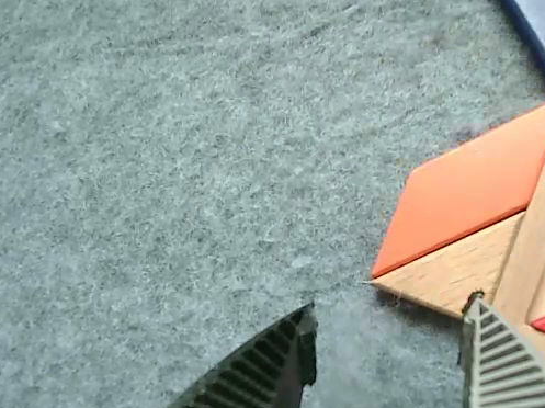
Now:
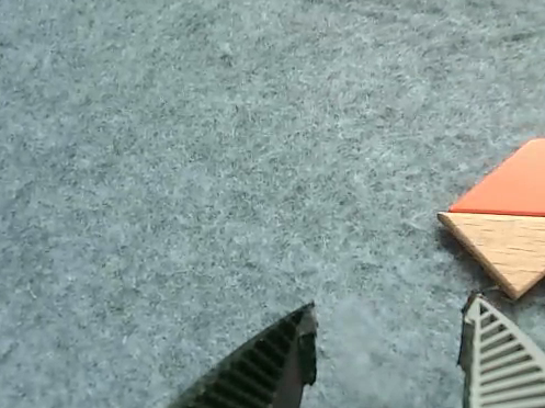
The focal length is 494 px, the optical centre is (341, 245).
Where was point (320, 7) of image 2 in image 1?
[132, 59]
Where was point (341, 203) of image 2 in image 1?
[200, 240]
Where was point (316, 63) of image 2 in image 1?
[142, 113]
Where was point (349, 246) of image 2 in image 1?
[218, 279]
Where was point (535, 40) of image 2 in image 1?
[331, 29]
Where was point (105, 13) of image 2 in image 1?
out of view
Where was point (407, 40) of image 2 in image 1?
[218, 65]
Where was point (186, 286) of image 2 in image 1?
[80, 368]
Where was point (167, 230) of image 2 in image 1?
[48, 320]
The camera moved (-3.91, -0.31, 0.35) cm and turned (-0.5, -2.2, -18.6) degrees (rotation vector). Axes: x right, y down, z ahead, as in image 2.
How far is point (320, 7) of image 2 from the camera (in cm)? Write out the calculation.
In image 1: (132, 59)
Lens distortion: small
Without the rotation = (132, 59) rotated by (0.5, 2.2, 18.6) degrees = (223, 3)
Parallax in x = 223 − 320 = -97 px
Pixels from centre = 223 − 341 = -118 px
Depth = (focal length × move right − pixels from centre × move ahead) ÷ parallax = (494 × (-3.91) − (-118) × 0.35) ÷ (-97) = (-1931.54 − (-41.3)) ÷ (-97) = -1890.24 ÷ (-97) = 19.5 cm
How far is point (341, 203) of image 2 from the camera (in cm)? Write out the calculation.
In image 1: (200, 240)
Lens distortion: small
Without the rotation = (200, 240) rotated by (0.5, 2.2, 18.6) degrees = (229, 195)
Parallax in x = 229 − 341 = -112 px
Pixels from centre = 229 − 341 = -112 px
Depth = (focal length × move right − pixels from centre × move ahead) ÷ parallax = (494 × (-3.91) − (-112) × 0.35) ÷ (-112) = (-1931.54 − (-39.2)) ÷ (-112) = -1892.34 ÷ (-112) = 16.9 cm
